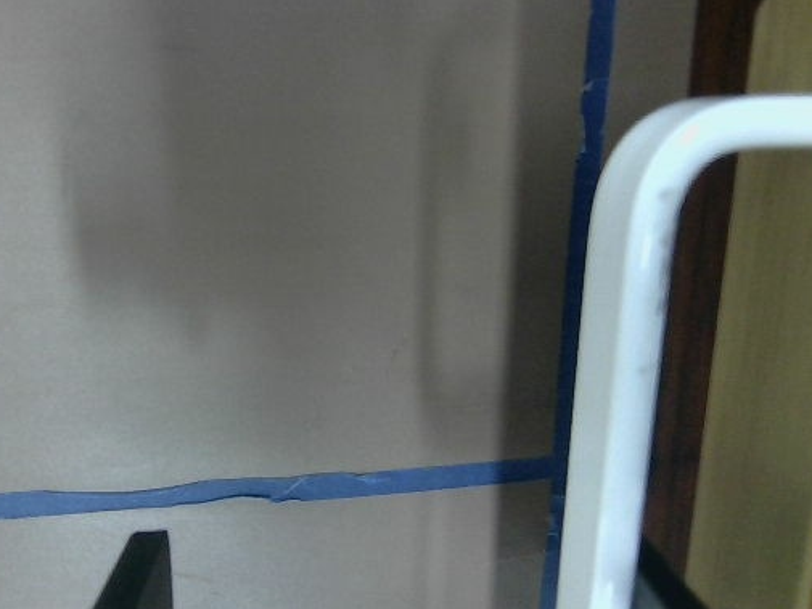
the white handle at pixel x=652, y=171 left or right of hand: right
